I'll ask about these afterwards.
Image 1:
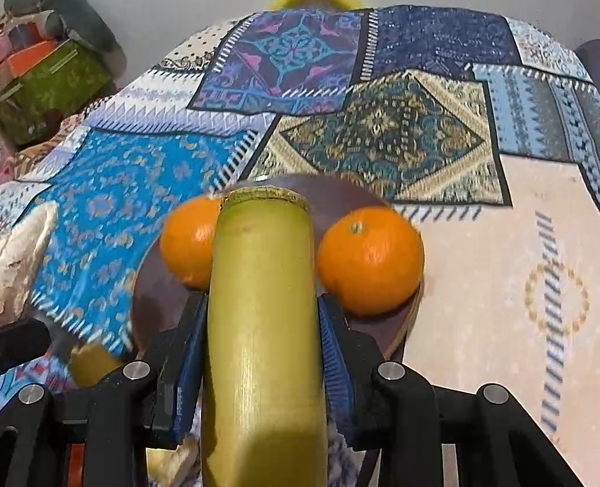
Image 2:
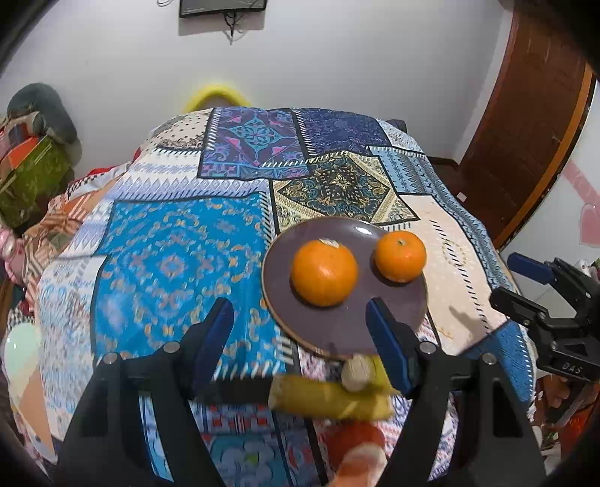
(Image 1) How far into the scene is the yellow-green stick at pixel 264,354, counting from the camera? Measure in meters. About 0.092 m.
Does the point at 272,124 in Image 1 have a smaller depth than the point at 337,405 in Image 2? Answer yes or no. No.
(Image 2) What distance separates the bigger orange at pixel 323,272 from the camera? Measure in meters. About 0.213 m.
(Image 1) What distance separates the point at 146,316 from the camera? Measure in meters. About 0.221 m.
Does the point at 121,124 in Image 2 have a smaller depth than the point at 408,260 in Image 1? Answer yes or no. No.
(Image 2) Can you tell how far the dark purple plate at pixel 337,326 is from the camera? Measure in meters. About 0.224 m.
